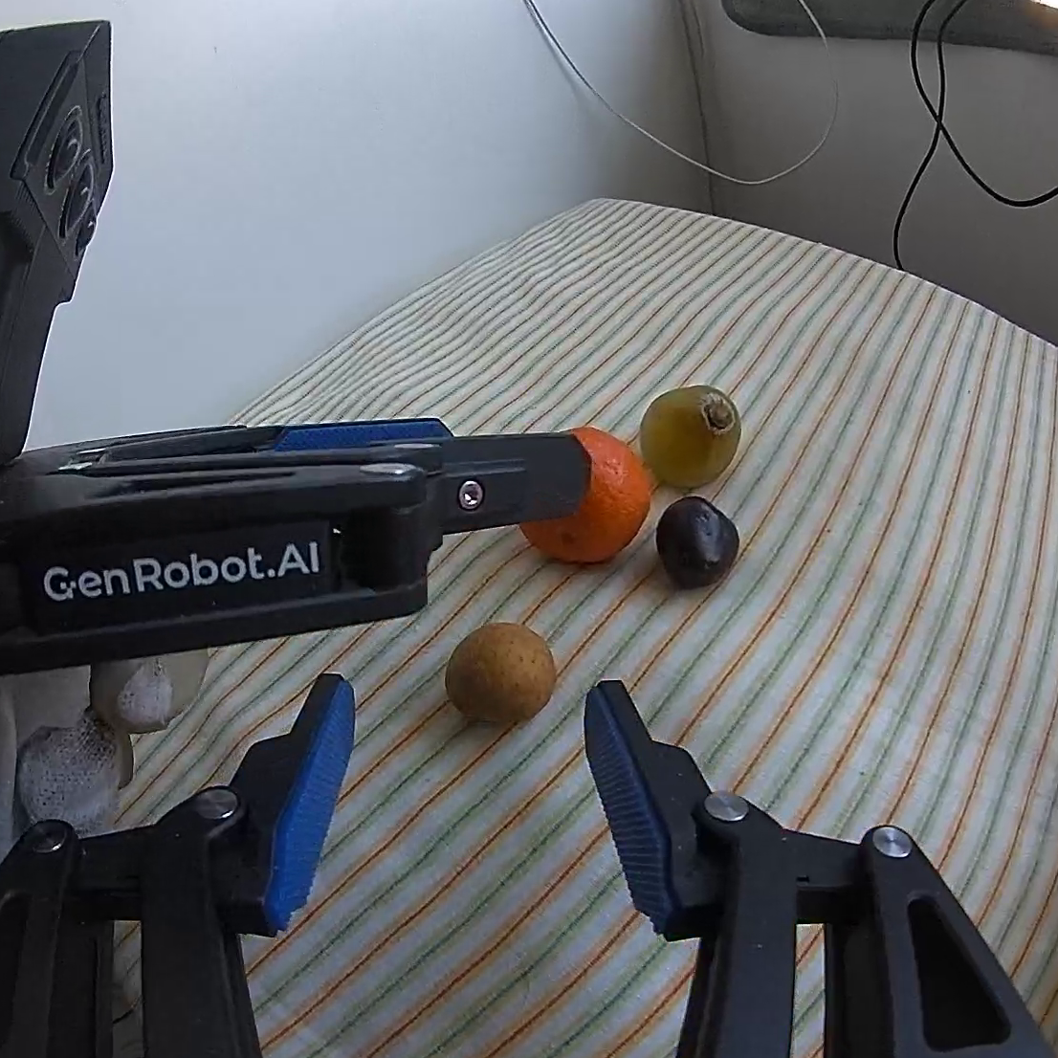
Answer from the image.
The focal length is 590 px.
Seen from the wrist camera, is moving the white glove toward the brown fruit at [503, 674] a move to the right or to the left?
right

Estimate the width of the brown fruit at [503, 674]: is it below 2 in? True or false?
True.

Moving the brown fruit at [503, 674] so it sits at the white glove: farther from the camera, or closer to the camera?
closer

